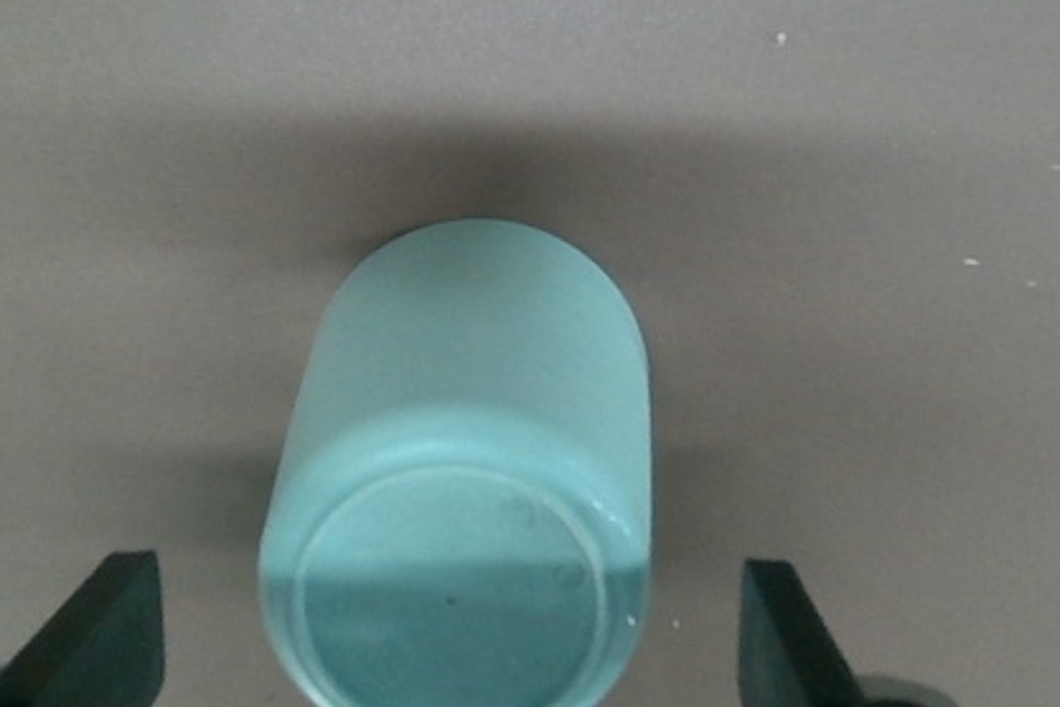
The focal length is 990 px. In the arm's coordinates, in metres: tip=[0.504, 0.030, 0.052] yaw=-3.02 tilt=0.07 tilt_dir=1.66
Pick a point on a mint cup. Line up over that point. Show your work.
Mint cup: pixel (461, 502)
Going straight down, the gripper lands at: (460, 583)
Gap right in the image: about 0.002 m
Gap up in the image: about 0.028 m
Image right, in the arm's axes = (cos(yaw), sin(yaw)) = (cos(-3.02), sin(-3.02)) = (-0.993, -0.121)
Image up, in the arm's axes = (-sin(yaw), cos(yaw)) = (0.121, -0.993)
Move = gap right * image right + gap up * image up = 0.002 * (-0.993, -0.121) + 0.028 * (0.121, -0.993) = (0.001, -0.028) m
Target = tip + move = (0.504, 0.030) + (0.001, -0.028) = (0.505, 0.002) m
Distance to move = sqrt(0.001^2 + (-0.028)^2) = 0.028 m
Already lined up (within 0.02 m)? 0.028 >= 0.02, so no
